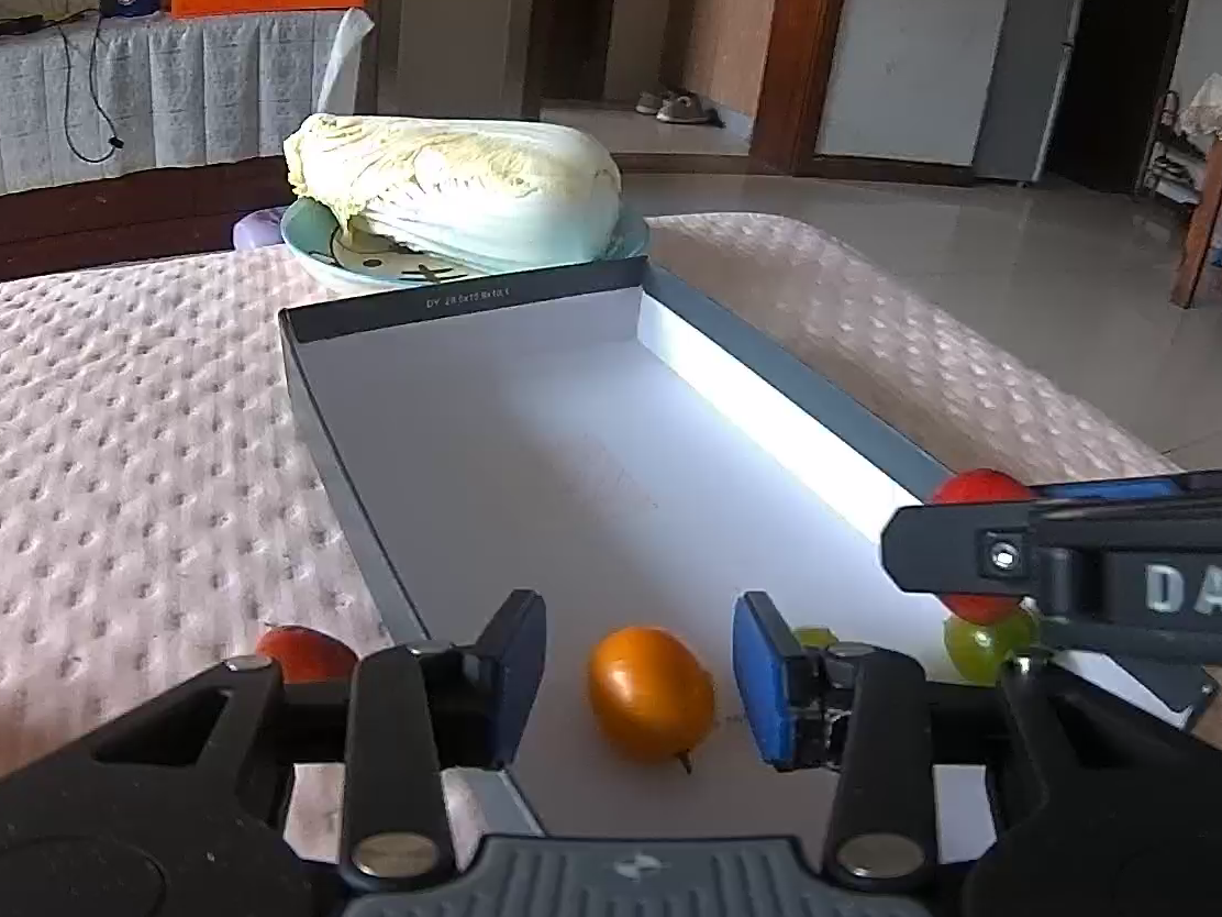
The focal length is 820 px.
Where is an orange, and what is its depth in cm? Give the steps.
Position in the image: (650, 706)
Edges: (587, 684), (716, 708)
Size in the image = √((716 - 587)² + (708 - 684)²) = 131 px
Actual size ≈ 3.3 cm
Depth = focal length × actual size / size in the image = 820 × 3.3 / 131 = 20.7 cm
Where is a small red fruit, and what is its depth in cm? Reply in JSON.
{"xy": [303, 651], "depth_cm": 18.3}
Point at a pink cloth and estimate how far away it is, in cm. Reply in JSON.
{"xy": [40, 434], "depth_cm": 27.4}
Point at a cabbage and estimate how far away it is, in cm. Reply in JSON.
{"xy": [457, 192], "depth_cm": 39.7}
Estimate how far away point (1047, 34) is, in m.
2.80
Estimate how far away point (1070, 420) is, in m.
0.39
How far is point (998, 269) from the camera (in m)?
2.25
